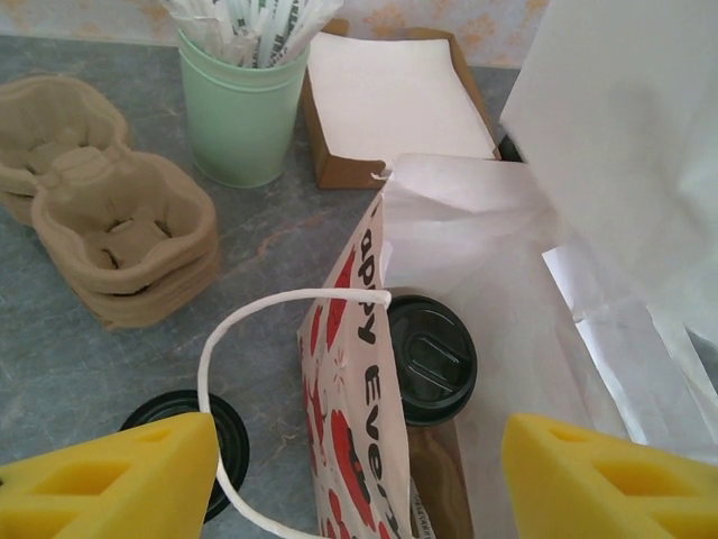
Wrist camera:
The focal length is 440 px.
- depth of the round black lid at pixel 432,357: 11.6 inches
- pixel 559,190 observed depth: 8.5 inches
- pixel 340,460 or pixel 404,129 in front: pixel 340,460
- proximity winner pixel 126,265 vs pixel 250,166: pixel 126,265
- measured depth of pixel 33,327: 14.2 inches
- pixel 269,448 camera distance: 14.6 inches
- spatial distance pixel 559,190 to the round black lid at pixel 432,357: 5.3 inches
